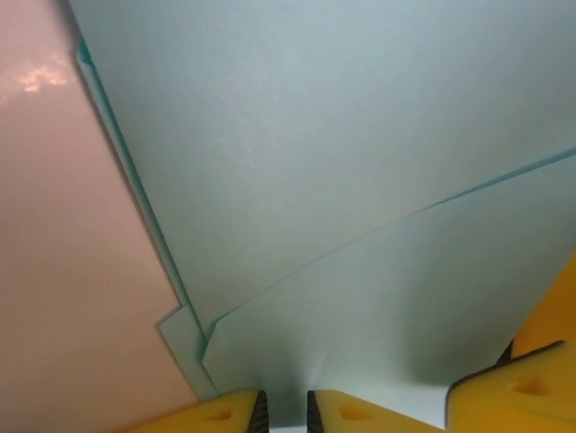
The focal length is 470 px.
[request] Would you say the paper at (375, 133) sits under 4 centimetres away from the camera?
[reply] no
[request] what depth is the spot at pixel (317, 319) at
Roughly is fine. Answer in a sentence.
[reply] Seen from the camera, the spot at pixel (317, 319) lies at a depth of 9 centimetres.
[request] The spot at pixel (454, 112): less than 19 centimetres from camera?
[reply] yes
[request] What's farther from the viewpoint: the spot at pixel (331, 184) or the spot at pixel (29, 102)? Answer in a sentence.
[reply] Between the spot at pixel (331, 184) and the spot at pixel (29, 102), the greater distance from the camera belongs to the spot at pixel (331, 184).
